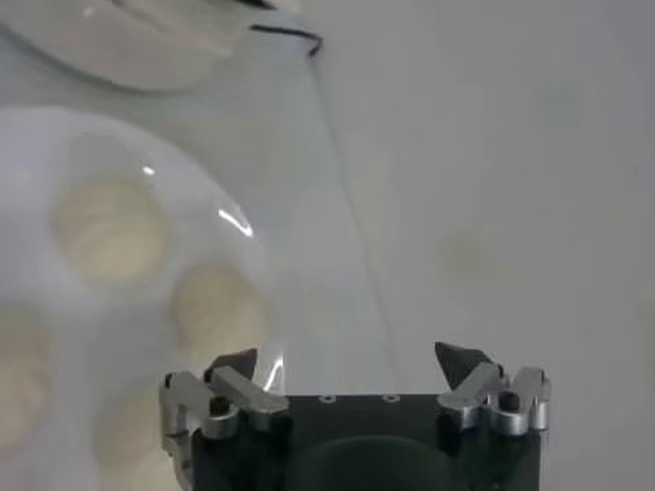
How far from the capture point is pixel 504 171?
49.4cm

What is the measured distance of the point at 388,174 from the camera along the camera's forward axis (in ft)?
1.90

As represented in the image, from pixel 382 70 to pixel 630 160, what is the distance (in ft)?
1.02

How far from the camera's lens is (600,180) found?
43.9cm

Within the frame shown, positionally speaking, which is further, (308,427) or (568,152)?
(568,152)

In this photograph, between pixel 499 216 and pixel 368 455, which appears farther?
pixel 499 216

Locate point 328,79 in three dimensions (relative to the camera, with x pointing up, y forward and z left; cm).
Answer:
(23.7, 63.4, -0.2)

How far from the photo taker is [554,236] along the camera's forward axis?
0.46 metres

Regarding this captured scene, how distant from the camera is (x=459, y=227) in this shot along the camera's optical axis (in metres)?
0.53

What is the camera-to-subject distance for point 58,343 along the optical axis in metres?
0.29

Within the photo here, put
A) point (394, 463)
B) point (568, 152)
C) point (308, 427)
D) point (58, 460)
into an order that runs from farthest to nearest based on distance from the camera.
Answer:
point (568, 152) → point (58, 460) → point (308, 427) → point (394, 463)

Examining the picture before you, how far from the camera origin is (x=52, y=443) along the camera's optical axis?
0.893 ft

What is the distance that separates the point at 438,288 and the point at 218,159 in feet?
0.98

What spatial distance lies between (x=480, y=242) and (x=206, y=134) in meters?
0.33

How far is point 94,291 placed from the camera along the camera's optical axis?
1.048ft

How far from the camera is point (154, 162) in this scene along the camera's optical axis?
1.217 feet

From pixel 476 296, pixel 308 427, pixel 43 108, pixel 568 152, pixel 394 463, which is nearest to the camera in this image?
pixel 394 463

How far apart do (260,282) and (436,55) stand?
13.79 inches

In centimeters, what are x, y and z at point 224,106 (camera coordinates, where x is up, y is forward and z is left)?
(15.2, 48.4, 11.2)

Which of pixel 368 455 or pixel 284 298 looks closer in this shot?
pixel 368 455

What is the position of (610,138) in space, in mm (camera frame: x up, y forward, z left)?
(106, 434, -280)

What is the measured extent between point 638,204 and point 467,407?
38.2cm

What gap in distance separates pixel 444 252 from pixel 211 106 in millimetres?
315
